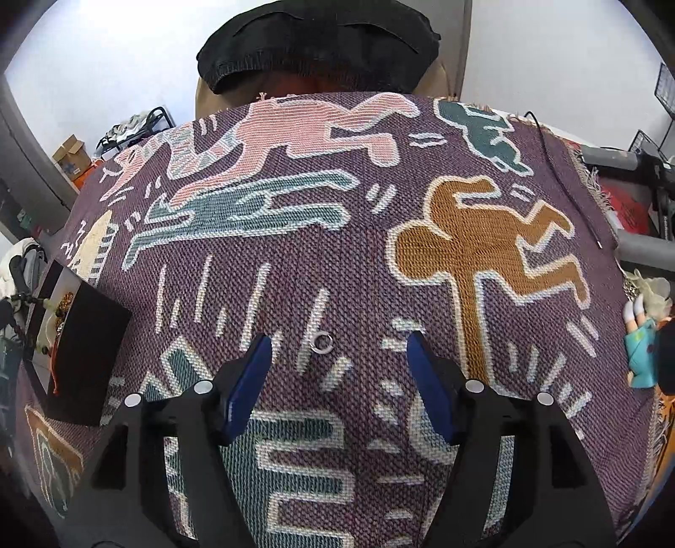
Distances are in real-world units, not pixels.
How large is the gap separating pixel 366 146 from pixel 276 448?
0.260 meters

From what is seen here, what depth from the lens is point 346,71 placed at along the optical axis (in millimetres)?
370

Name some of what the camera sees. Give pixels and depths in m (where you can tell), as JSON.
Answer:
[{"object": "small silver ring", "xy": [322, 342]}, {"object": "woven blanket", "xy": [359, 253], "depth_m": 0.176}]

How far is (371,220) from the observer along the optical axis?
7.44 inches

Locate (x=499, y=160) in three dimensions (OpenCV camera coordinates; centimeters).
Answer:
(16.8, -11.4, 21.5)

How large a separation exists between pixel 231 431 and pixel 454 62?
1790mm

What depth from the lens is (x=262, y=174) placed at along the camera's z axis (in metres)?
0.229

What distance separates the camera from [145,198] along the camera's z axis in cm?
24.2

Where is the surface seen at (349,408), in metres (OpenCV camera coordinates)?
(0.006, 0.077, 0.130)

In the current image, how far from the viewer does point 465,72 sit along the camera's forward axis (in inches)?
42.60

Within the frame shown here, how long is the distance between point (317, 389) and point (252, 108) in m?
0.316

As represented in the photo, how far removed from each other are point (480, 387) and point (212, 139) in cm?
35.9

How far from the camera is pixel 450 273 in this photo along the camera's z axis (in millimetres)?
164

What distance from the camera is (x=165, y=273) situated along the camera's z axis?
186 millimetres

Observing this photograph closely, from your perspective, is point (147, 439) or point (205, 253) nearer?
point (147, 439)

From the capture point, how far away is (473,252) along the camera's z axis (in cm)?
16.9

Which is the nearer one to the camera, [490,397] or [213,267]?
[490,397]
